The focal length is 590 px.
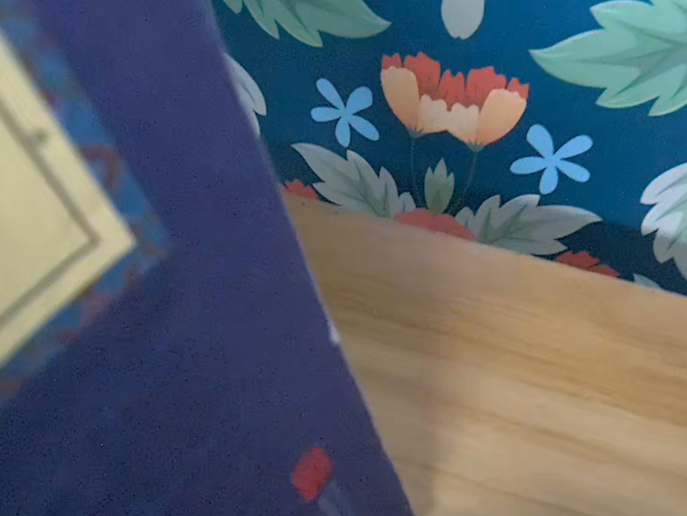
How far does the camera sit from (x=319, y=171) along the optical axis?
0.302 metres

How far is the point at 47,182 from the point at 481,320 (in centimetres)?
10.5

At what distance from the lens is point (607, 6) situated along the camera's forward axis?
20.5cm

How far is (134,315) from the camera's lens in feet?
0.180

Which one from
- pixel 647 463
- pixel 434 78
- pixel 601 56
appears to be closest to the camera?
pixel 647 463

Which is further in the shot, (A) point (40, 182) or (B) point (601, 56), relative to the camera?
(B) point (601, 56)

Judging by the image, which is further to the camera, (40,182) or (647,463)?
(647,463)

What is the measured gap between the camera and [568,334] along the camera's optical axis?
133 mm

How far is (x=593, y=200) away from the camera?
0.843 feet

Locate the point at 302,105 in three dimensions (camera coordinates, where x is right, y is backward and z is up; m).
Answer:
(-0.017, -0.280, 0.065)

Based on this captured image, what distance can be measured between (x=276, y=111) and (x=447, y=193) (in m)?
0.090

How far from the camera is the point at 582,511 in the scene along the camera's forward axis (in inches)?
4.26

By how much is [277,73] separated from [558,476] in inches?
8.35

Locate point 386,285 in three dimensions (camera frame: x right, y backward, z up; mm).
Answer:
(11, -142, -7)

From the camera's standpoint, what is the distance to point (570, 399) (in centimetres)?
12.2

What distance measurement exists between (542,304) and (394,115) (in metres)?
0.147

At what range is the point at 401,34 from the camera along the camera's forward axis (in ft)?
0.785

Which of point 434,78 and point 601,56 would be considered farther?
point 434,78

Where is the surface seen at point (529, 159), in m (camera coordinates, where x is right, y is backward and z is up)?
(0.082, -0.255, 0.039)

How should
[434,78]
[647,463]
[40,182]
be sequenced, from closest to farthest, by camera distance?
[40,182], [647,463], [434,78]

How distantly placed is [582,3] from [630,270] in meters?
0.124

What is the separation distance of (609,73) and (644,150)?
0.036 meters

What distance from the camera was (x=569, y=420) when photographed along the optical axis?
11.9 centimetres
